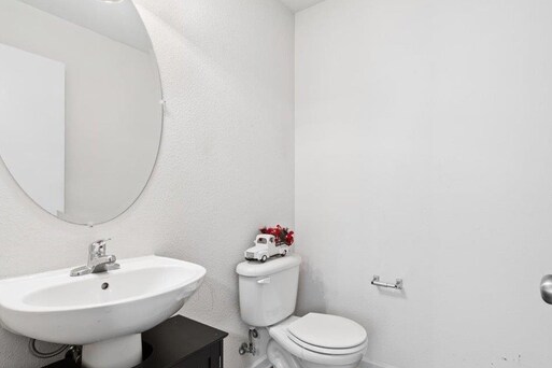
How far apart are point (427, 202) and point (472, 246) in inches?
12.6

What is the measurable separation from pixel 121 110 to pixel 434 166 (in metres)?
1.59

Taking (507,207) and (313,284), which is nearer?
(507,207)

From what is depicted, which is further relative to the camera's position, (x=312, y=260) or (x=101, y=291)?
(x=312, y=260)

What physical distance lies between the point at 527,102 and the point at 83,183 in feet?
6.57

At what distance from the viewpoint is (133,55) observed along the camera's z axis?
1345mm

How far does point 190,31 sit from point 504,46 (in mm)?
1573

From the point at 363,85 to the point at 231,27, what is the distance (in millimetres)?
869

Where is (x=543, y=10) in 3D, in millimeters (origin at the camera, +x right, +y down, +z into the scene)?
(1277, -825, 1433)

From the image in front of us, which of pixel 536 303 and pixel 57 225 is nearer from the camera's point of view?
pixel 57 225

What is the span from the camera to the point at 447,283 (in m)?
1.63

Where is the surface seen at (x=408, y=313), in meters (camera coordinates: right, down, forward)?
(0.78, 0.76, 1.74)

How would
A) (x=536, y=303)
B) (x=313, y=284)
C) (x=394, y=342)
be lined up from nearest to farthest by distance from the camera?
(x=536, y=303) → (x=394, y=342) → (x=313, y=284)

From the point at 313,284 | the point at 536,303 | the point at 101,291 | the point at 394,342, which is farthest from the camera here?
the point at 313,284

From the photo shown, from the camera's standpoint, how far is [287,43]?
2251 millimetres

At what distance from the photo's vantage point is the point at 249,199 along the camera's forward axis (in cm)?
188

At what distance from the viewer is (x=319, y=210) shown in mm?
2146

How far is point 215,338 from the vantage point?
1.12m

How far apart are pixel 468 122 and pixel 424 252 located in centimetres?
75

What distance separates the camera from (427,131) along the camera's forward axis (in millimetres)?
1729

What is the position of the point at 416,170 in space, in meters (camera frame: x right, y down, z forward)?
(0.82, -0.08, 1.76)

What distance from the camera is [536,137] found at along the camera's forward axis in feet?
4.70

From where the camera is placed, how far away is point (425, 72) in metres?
1.75
